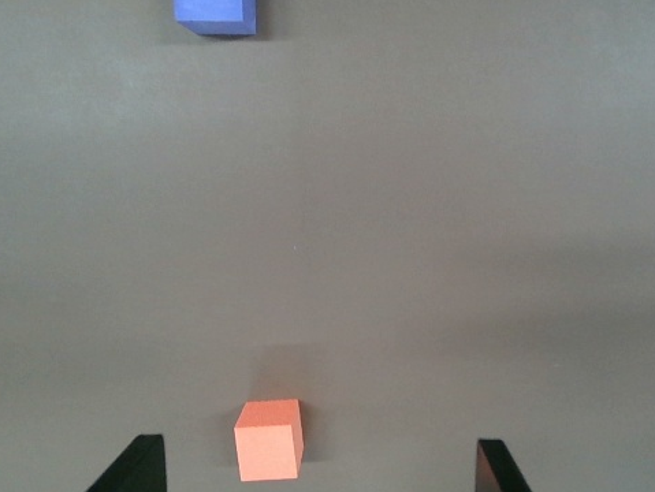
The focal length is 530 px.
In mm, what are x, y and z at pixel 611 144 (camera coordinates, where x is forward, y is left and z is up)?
(528, -294, 105)

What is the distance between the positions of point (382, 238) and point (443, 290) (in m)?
0.089

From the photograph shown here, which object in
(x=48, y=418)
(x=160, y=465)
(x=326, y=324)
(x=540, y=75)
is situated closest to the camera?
(x=160, y=465)

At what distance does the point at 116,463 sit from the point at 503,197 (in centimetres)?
48.6

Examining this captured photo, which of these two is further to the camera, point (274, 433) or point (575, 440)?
point (575, 440)

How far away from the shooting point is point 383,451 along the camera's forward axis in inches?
24.05

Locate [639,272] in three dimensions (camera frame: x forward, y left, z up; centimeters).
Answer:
(55.3, -34.0, -2.9)

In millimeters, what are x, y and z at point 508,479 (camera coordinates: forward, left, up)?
(120, -42, -55)

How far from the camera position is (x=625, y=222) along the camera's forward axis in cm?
54.3

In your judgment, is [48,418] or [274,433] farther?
[48,418]

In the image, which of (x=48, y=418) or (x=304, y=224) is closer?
(x=304, y=224)

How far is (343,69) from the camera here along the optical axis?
53.0cm

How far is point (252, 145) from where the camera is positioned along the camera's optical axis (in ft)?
1.806

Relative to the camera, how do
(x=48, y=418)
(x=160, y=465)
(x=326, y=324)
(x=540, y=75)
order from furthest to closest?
1. (x=48, y=418)
2. (x=326, y=324)
3. (x=540, y=75)
4. (x=160, y=465)

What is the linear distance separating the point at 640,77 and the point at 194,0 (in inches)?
17.12

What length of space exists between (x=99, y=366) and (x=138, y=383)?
0.048 meters

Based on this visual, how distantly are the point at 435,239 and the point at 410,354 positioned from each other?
13.3 centimetres

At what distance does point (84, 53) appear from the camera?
54.2cm

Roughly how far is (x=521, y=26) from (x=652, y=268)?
29.3 centimetres

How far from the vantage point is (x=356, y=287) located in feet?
1.881

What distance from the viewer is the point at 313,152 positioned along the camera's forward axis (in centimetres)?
54.8

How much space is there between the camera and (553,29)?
51.1 cm

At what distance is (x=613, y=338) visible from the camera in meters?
0.568
